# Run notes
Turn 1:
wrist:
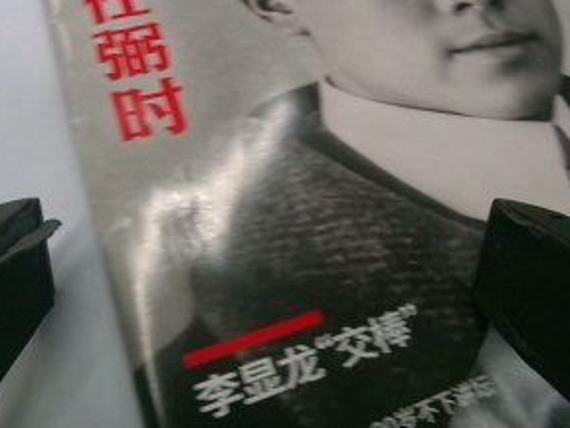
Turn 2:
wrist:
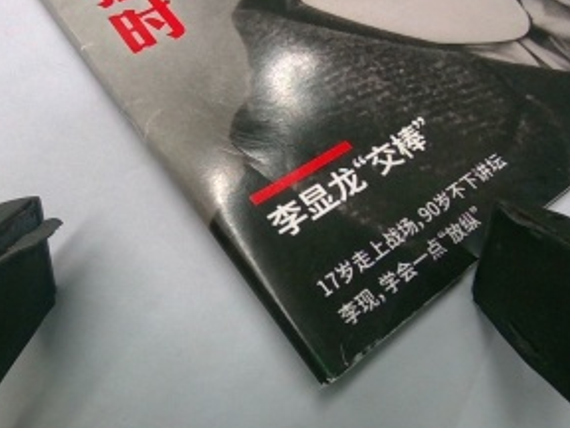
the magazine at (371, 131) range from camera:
12.2 centimeters
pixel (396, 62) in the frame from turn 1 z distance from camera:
13.4 centimeters
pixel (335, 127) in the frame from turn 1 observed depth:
12.1 centimeters
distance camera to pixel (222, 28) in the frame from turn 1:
12.9 centimeters
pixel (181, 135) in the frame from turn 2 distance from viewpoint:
11.3 centimeters
